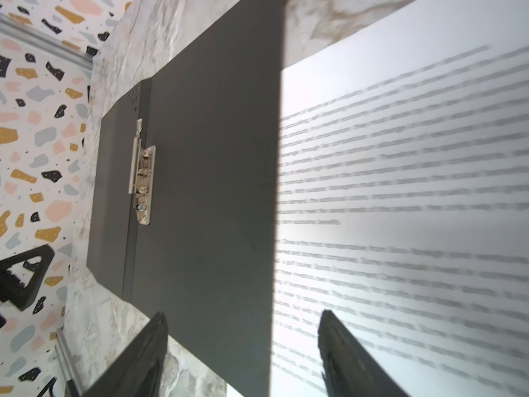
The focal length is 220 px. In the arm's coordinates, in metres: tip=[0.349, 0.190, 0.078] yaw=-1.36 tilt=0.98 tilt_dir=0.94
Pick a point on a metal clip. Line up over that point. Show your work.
Metal clip: pixel (142, 165)
Where the gripper would land: (311, 297)
Gap right in the picture ≈ -0.237 m
Gap up in the picture ≈ 0.130 m
Picture right, in the arm's axes = (cos(yaw), sin(yaw)) = (cos(-1.36), sin(-1.36)) = (0.209, -0.978)
Picture up, in the arm's axes = (-sin(yaw), cos(yaw)) = (0.978, 0.209)
Move = gap right * picture right + gap up * picture up = -0.237 * (0.209, -0.978) + 0.130 * (0.978, 0.209) = (0.078, 0.259) m
Target = tip + move = (0.349, 0.190) + (0.078, 0.259) = (0.427, 0.449) m
Distance to move = sqrt(0.078^2 + 0.259^2) = 0.270 m
Lined up before moving (within 0.02 m)? 0.270 >= 0.02, so no
